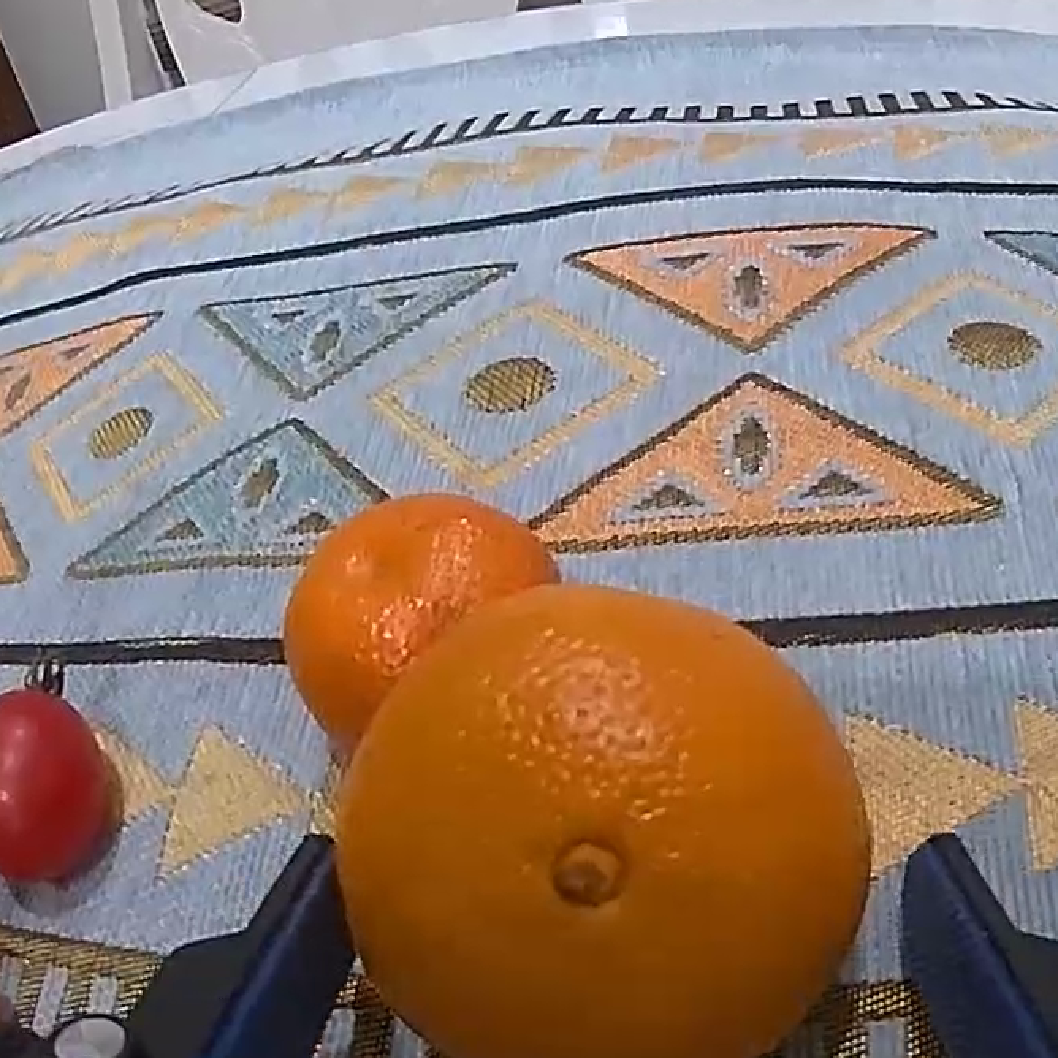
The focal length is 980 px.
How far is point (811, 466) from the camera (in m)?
0.173
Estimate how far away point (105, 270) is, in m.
0.263
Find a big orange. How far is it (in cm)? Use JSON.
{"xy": [604, 843], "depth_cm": 8.4}
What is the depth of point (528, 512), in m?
0.178
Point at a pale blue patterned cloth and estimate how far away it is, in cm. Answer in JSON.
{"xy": [784, 319], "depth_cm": 19.7}
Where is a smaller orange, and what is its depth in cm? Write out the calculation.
Position in the image: (411, 597)
Endpoints: (293, 680), (497, 510)
Span in the image = √((497 − 293)² + (680 − 510)²) = 266 px
Physical span ≈ 3.9 cm
Distance = focal length × physical span / span in the image = 980 × 3.9 / 266 = 14.4 cm
